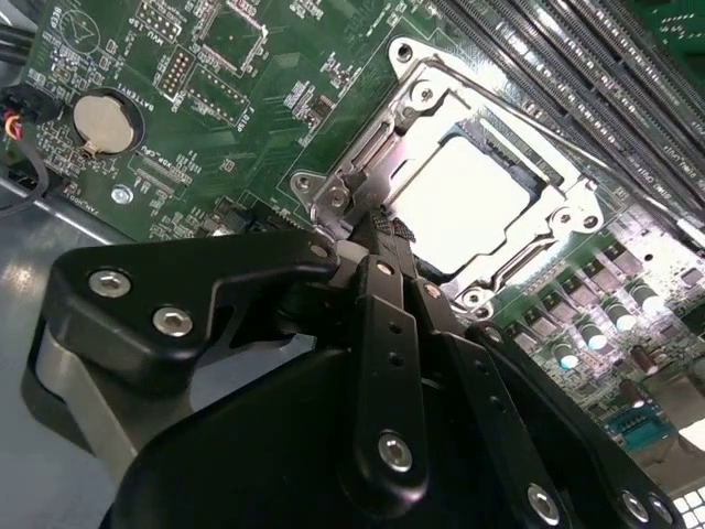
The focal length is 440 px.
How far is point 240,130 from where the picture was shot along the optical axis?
15.1 centimetres

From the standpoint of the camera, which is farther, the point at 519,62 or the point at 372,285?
the point at 519,62

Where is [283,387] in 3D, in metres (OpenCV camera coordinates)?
(-0.011, 0.021, 0.073)

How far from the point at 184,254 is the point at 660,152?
15.7 cm

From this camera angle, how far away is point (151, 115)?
0.150 metres

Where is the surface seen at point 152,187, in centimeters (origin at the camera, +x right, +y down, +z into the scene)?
(-7.4, -2.8, 16.4)

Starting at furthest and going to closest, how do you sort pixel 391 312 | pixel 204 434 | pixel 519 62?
pixel 519 62
pixel 391 312
pixel 204 434

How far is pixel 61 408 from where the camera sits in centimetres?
7.5

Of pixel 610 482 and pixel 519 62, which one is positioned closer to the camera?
pixel 610 482

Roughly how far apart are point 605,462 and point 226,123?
14.3cm

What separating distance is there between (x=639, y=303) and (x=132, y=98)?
8.11 inches

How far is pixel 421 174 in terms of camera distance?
15.0cm

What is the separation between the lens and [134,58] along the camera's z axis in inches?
5.53

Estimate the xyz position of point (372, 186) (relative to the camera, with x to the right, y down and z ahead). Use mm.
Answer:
(8, -26, 153)

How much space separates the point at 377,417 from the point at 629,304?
16.3 cm

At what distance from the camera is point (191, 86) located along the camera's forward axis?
0.474 ft

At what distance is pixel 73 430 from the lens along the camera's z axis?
7.6 centimetres

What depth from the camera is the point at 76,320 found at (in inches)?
2.57

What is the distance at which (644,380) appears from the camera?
0.673 ft

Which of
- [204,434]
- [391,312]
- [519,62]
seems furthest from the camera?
[519,62]

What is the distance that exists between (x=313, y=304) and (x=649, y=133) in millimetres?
128

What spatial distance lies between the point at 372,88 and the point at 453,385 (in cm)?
9.9

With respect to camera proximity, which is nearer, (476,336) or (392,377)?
(392,377)
